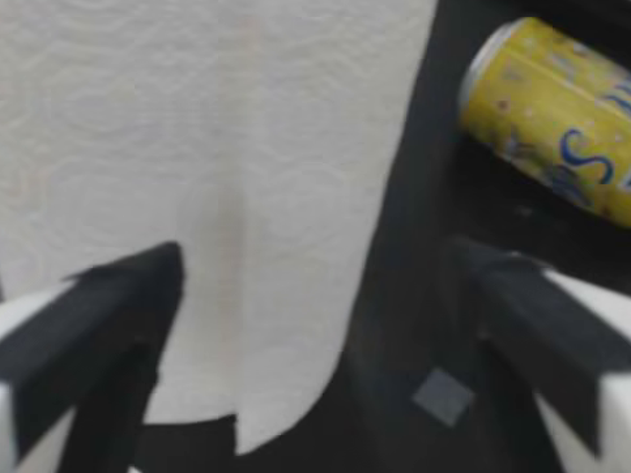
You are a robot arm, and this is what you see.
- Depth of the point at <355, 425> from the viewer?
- approximately 0.327 metres
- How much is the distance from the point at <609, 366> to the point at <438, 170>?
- approximately 0.371 metres
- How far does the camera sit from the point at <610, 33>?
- approximately 0.544 metres
